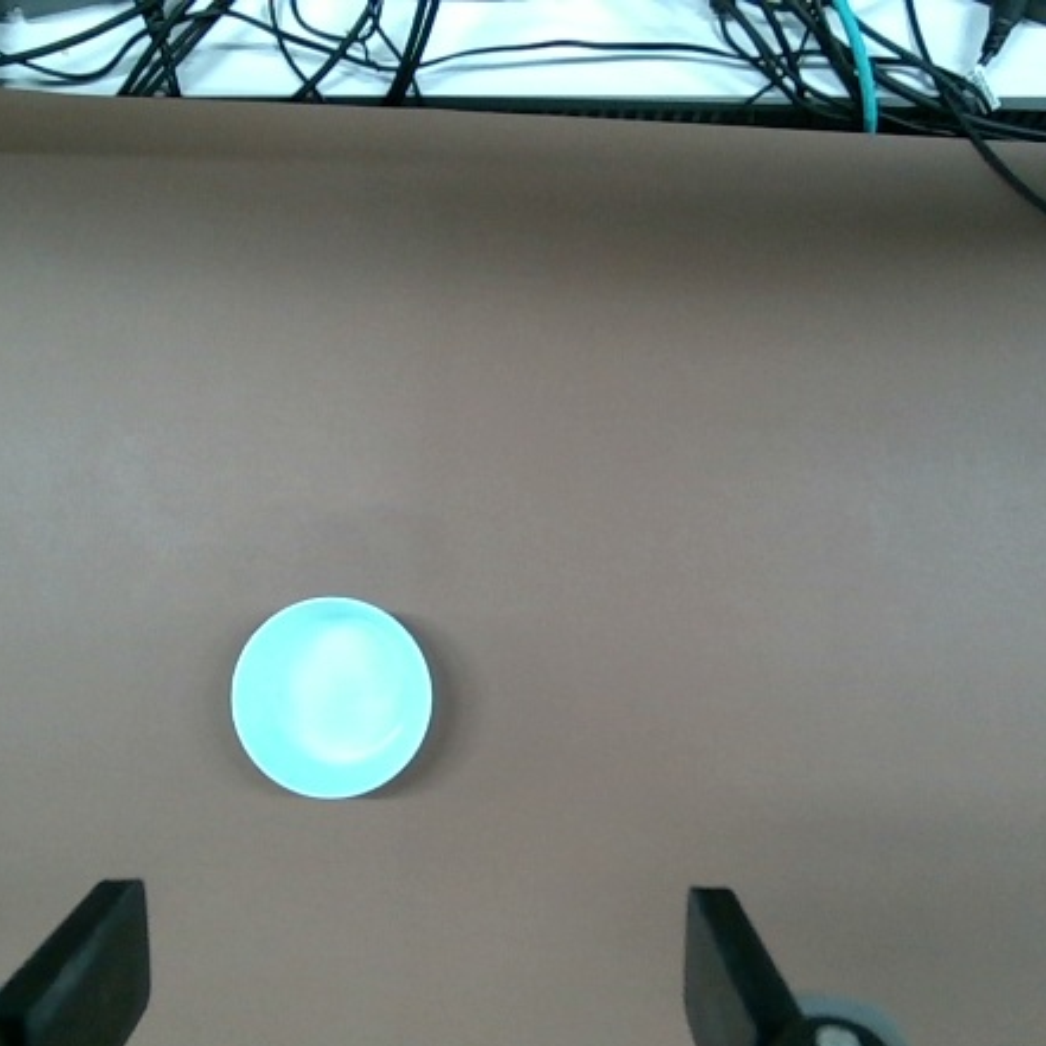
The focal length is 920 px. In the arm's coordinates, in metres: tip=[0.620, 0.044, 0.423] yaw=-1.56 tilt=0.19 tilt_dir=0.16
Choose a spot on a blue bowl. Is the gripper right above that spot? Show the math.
Blue bowl: pixel (333, 693)
Going straight down, the gripper lands at: (482, 711)
Offset right in the picture ≈ -0.095 m
Offset up in the picture ≈ 0.013 m
Picture right, in the arm's axes = (cos(yaw), sin(yaw)) = (cos(-1.56), sin(-1.56)) = (0.011, -1.000)
Picture up, in the arm's axes = (-sin(yaw), cos(yaw)) = (1.000, 0.011)
Move = offset right × picture right + offset up × picture up = -0.095 × (0.011, -1.000) + 0.013 × (1.000, 0.011) = (0.012, 0.095) m
New position = tip + move = (0.620, 0.044) + (0.012, 0.095) = (0.632, 0.139) m
Length of the move = √(0.012² + 0.095²) = 0.096 m
Lined up (within 0.02 m)? 0.096 ≥ 0.02, so no
